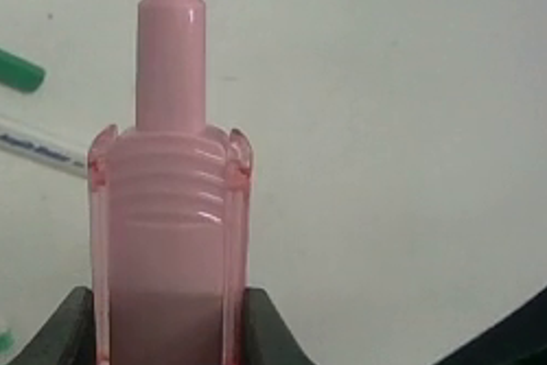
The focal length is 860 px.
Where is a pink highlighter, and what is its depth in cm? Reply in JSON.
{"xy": [169, 178], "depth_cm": 13.2}
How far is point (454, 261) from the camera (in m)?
0.54
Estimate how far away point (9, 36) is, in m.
0.36
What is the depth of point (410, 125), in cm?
53.3
